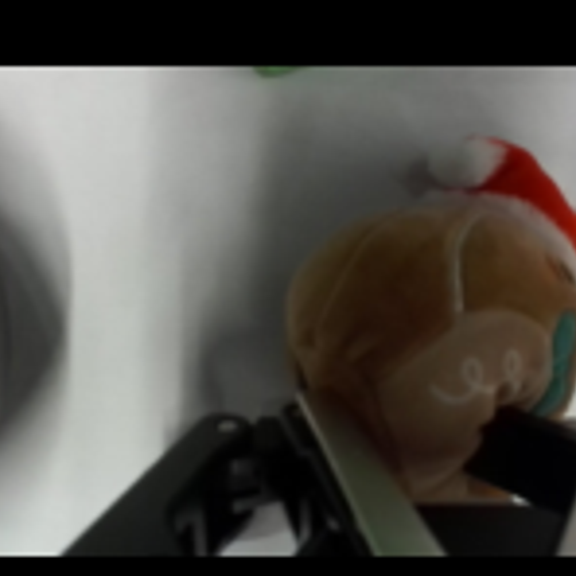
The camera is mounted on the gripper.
Q: which of the surface at (x=142, y=352) and the potato located at (x=433, y=332) does the camera see from farther away
Reply in plain English.
A: Between the surface at (x=142, y=352) and the potato located at (x=433, y=332), the greater distance from the camera belongs to the surface at (x=142, y=352).
Q: Does the surface at (x=422, y=457) or the surface at (x=177, y=430) sit farther from the camera? Reply in plain English.
A: As for the surface at (x=422, y=457) and the surface at (x=177, y=430), the farther away is the surface at (x=177, y=430).
Q: What depth would a depth sensor at the camera report for the surface at (x=169, y=130)? Reply in plain English.
A: Looking through the camera, the surface at (x=169, y=130) is about 17.4 cm away.
Q: What is the depth value of the surface at (x=480, y=391)? Reply in plain English.
A: The surface at (x=480, y=391) sits 10.5 cm from the camera.
Q: Could you tell me how far apart the potato located at (x=433, y=332) and the surface at (x=177, y=430) really are? Reply in plain English.
A: Going straight from the potato located at (x=433, y=332) to the surface at (x=177, y=430) covers 11.7 cm.
Q: how far is the surface at (x=169, y=130) from the surface at (x=293, y=262) in real life
Reply in plain English.
A: Going straight from the surface at (x=293, y=262) to the surface at (x=169, y=130) covers 6.6 cm.
